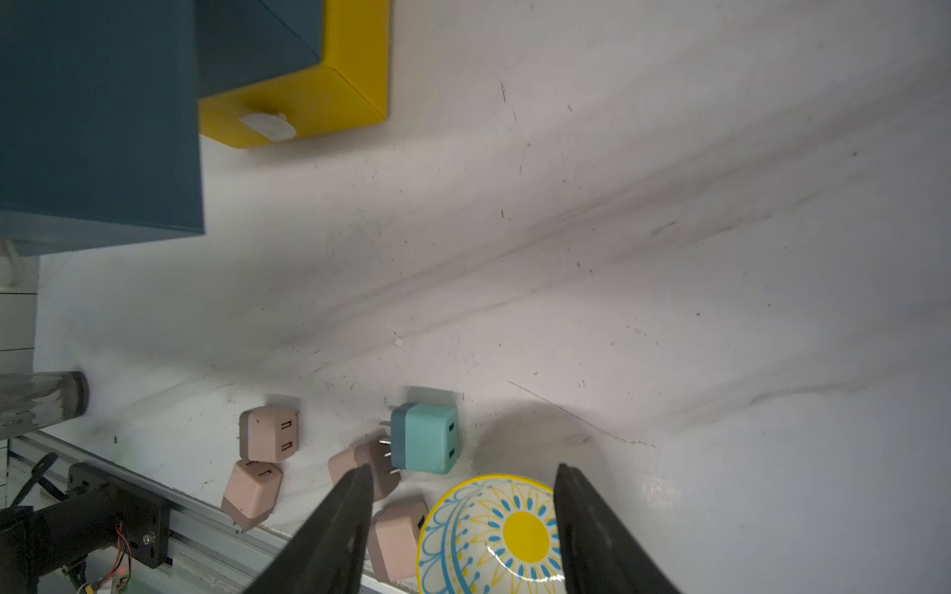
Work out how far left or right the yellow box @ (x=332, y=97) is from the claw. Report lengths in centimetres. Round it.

Looks like 10 cm left.

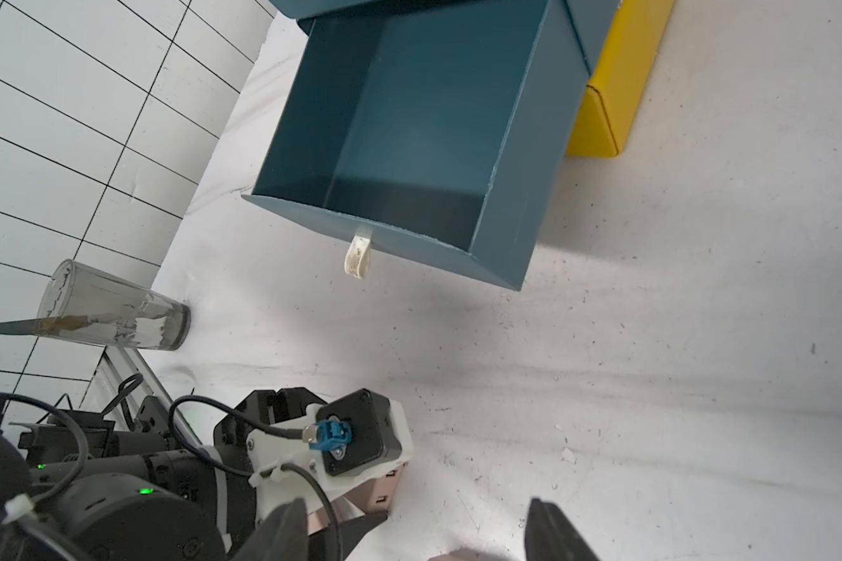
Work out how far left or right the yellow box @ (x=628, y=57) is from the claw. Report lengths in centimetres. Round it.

Looks like 13 cm right.

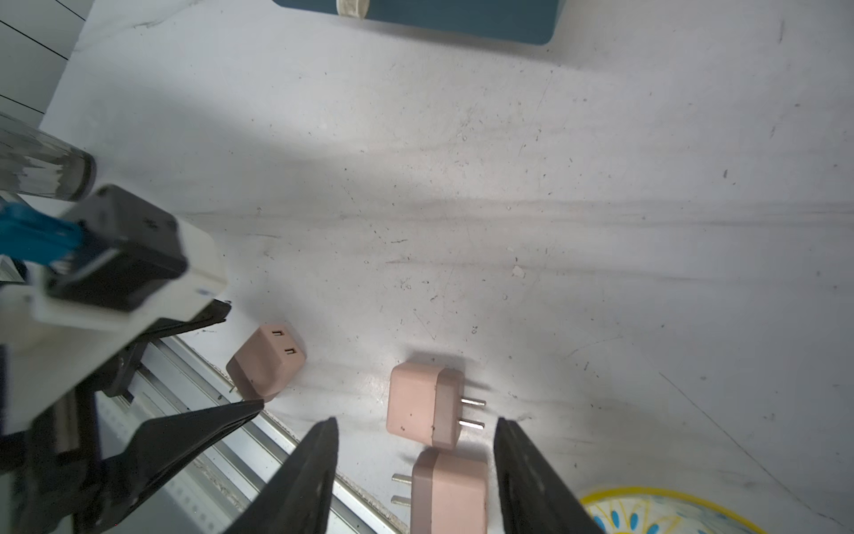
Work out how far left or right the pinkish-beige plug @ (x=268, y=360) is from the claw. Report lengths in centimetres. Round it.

Looks like 11 cm left.

